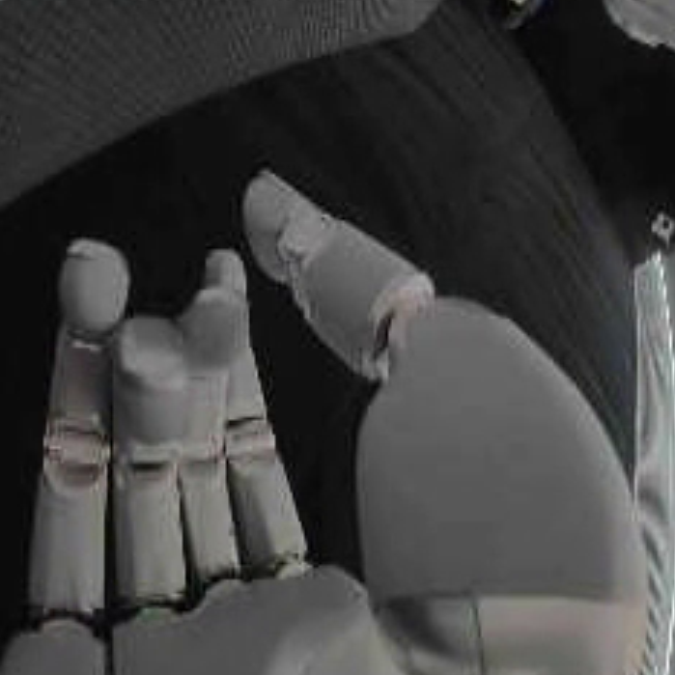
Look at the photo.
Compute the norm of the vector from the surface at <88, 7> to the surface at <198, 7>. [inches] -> about 3.9in
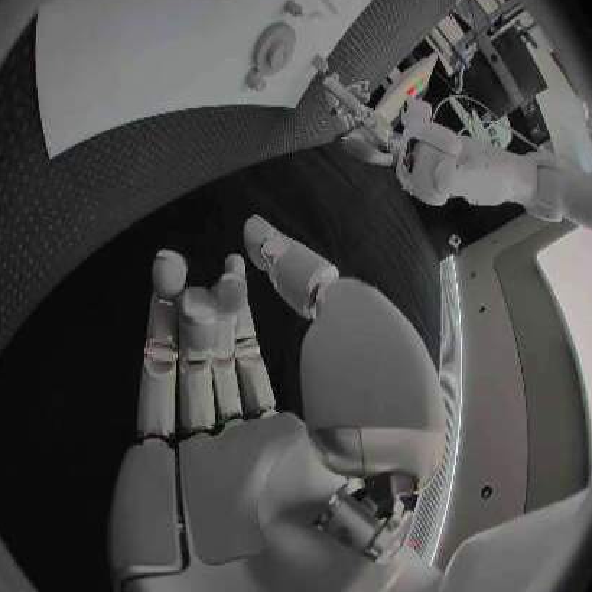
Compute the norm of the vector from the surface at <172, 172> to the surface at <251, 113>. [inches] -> about 5.7in
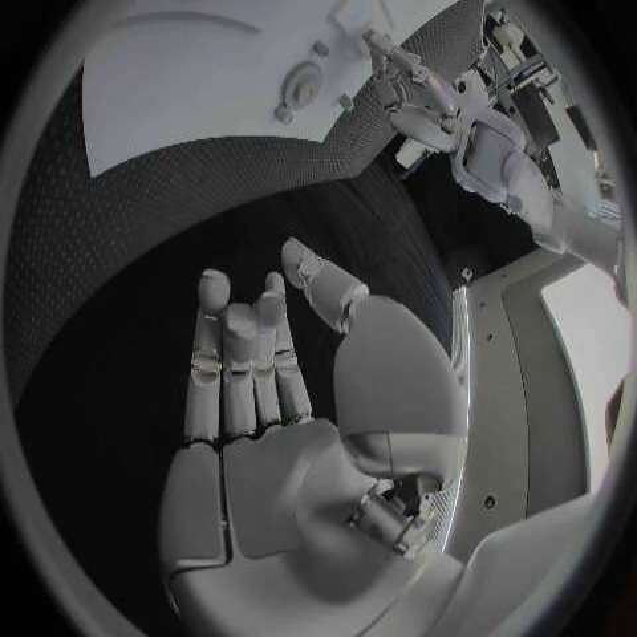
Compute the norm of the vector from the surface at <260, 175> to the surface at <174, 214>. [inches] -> about 6.7in
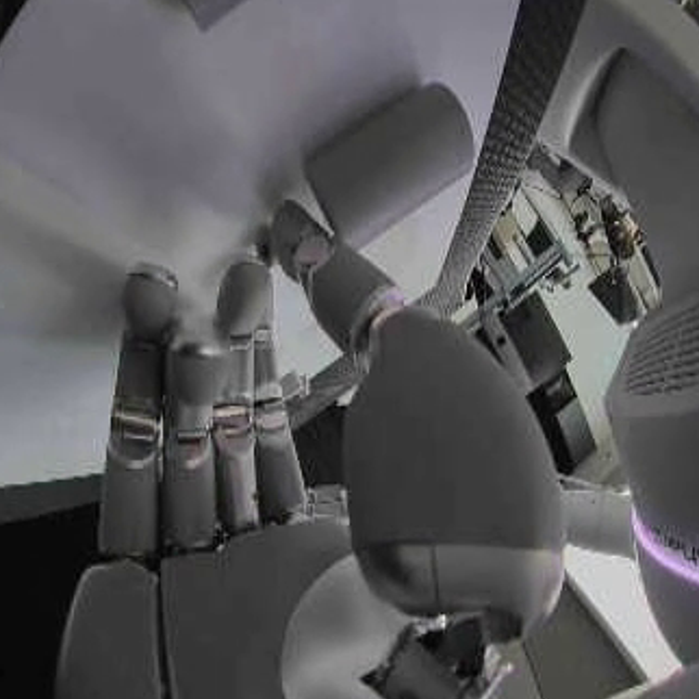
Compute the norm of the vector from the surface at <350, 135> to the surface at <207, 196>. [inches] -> about 1.9in
